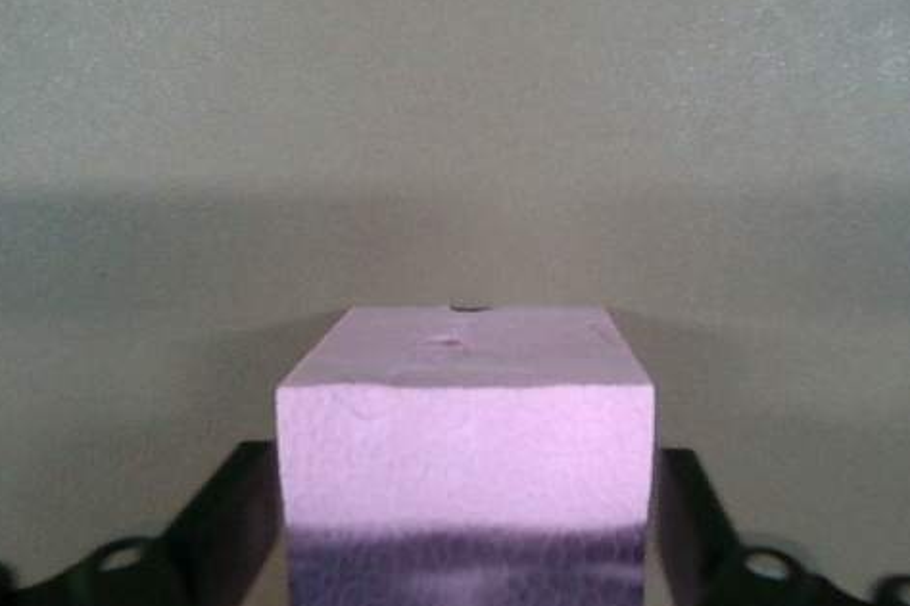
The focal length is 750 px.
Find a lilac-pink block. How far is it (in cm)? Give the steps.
Position in the image: (467, 449)
Opposite edges: (283, 486), (649, 486)
Size in the image = 649 - 283 = 366 px
True size ≈ 5.6 cm
Distance = focal length × true size / size in the image = 750 × 5.6 / 366 = 11.5 cm
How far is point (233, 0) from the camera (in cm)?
16.8
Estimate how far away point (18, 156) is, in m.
0.170
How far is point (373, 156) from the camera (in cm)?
17.1
